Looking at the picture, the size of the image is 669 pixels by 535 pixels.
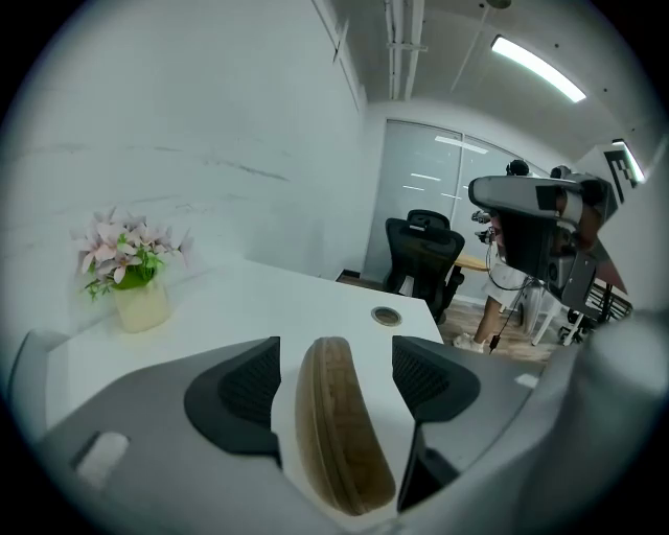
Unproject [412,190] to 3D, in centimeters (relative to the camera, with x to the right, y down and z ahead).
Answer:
(99.5, -96.8, 181.8)

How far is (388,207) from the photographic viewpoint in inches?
77.02

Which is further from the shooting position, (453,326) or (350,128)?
(453,326)

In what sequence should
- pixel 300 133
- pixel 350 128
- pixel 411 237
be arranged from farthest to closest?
pixel 350 128, pixel 411 237, pixel 300 133

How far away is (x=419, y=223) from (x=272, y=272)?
0.791 m

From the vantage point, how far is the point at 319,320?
0.283m

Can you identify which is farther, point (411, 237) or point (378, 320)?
point (411, 237)

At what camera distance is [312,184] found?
2.776 feet

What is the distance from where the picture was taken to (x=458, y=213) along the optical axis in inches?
68.82

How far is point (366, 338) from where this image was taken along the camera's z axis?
0.824 ft

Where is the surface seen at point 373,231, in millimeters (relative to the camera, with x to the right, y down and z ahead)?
(522, -463, 2099)

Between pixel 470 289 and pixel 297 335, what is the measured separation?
2.675 metres

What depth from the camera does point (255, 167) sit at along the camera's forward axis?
44.8cm

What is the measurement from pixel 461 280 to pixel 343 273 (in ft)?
4.902

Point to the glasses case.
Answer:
(336, 439)

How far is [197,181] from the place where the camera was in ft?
0.931

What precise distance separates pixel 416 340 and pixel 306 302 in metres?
0.284

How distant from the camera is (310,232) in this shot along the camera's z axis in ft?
3.223
